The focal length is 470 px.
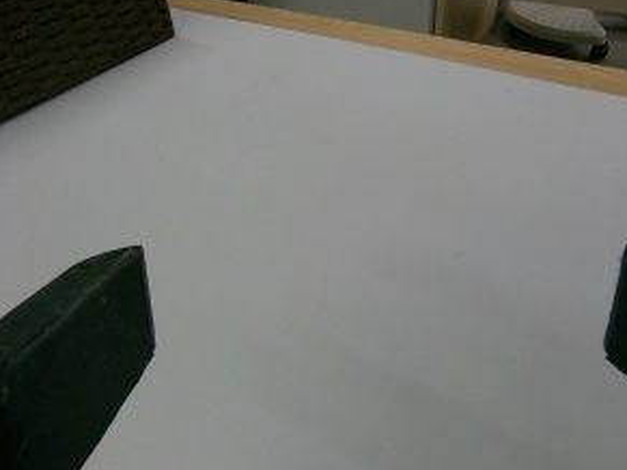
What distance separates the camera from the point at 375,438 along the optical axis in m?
0.191

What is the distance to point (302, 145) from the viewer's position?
35.0cm

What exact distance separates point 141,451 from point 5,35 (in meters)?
0.375

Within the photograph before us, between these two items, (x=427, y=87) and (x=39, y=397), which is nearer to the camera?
(x=39, y=397)

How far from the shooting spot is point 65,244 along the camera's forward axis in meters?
0.298

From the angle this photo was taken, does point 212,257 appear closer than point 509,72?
Yes

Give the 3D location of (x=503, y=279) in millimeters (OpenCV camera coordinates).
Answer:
(100, 23, 242)

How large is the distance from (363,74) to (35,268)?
0.302 meters

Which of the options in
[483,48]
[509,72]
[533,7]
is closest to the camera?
[509,72]

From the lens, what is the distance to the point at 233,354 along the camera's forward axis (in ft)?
0.749

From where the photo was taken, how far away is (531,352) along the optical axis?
21.1 centimetres

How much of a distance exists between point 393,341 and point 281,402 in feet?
0.194

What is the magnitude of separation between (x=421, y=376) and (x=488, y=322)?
0.148ft

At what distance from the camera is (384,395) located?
8.03 inches

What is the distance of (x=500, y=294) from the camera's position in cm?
23.5

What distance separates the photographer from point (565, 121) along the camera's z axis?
338 millimetres

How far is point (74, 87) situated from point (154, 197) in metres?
0.219

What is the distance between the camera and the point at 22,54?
1.357ft

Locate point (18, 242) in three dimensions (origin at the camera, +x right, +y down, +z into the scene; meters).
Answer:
(-0.187, 0.005, 0.304)

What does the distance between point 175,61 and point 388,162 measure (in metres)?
0.282

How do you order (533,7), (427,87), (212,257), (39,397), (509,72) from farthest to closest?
1. (533,7)
2. (509,72)
3. (427,87)
4. (212,257)
5. (39,397)

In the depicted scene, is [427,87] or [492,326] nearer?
[492,326]

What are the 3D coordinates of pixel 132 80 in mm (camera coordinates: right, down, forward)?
(-175, -150, 461)
